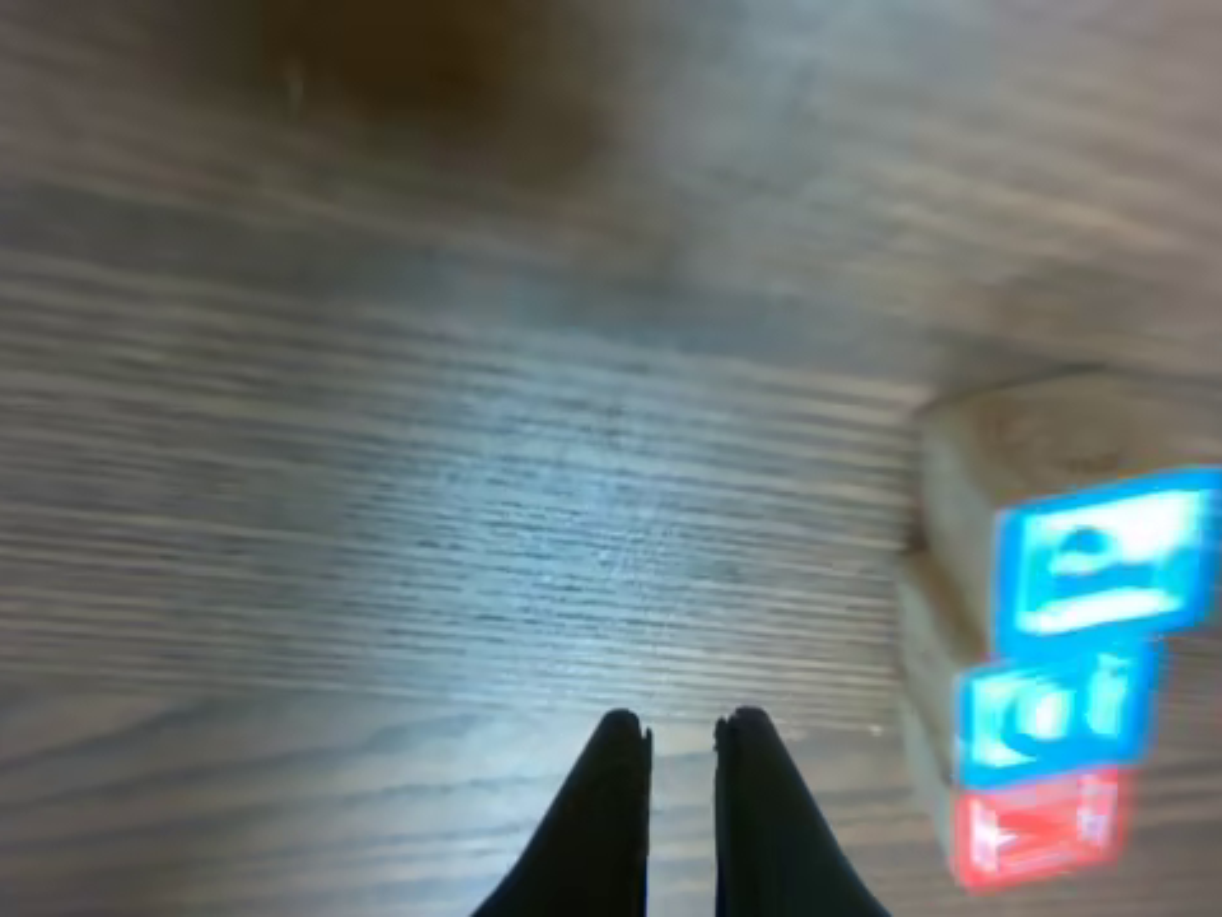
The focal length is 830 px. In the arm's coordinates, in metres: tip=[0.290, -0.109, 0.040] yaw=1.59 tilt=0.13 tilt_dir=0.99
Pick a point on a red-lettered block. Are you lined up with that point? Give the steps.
Red-lettered block: at (1034, 829)
Spot straight below the gripper: (636, 509)
Error right in the image ≈ 0.069 m
Error up in the image ≈ -0.053 m
Image right, in the arm's axes = (cos(yaw), sin(yaw)) = (cos(1.59), sin(1.59)) = (-0.019, 1.000)
Image up, in the arm's axes = (-sin(yaw), cos(yaw)) = (-1.000, -0.019)
Move = error right × image right + error up × image up = 0.069 × (-0.019, 1.000) + (-0.053) × (-1.000, -0.019) = (0.052, 0.070) m
Goal = tip + move = (0.290, -0.109) + (0.052, 0.070) = (0.342, -0.039) m
Distance to move = √(0.052² + 0.070²) = 0.087 m
Lined up (within 0.02 m)? 0.087 ≥ 0.02, so no
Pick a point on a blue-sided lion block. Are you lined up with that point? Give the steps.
Blue-sided lion block: at (1080, 469)
Spot straight below the gripper: (636, 509)
Error right in the image ≈ 0.060 m
Error up in the image ≈ 0.019 m
Image right, in the arm's axes = (cos(yaw), sin(yaw)) = (cos(1.59), sin(1.59)) = (-0.019, 1.000)
Image up, in the arm's axes = (-sin(yaw), cos(yaw)) = (-1.000, -0.019)
Move = error right × image right + error up × image up = 0.060 × (-0.019, 1.000) + 0.019 × (-1.000, -0.019) = (-0.020, 0.060) m
Goal = tip + move = (0.290, -0.109) + (-0.020, 0.060) = (0.270, -0.049) m
Distance to move = √((-0.020)² + 0.060²) = 0.063 m
Lined up (within 0.02 m)? 0.063 ≥ 0.02, so no
